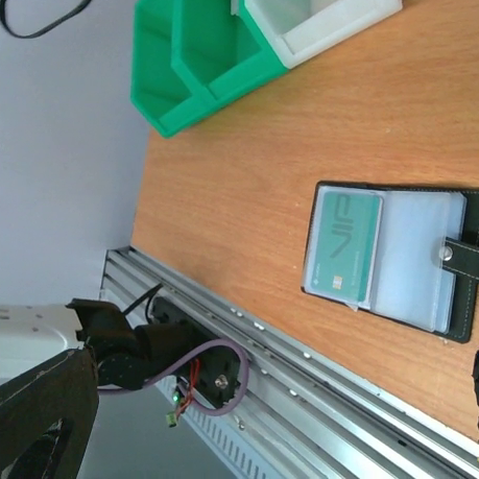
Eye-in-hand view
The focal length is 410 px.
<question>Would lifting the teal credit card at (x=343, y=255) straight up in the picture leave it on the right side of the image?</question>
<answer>Yes</answer>
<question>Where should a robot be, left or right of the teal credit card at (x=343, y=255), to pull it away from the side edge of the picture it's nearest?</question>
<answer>Left</answer>
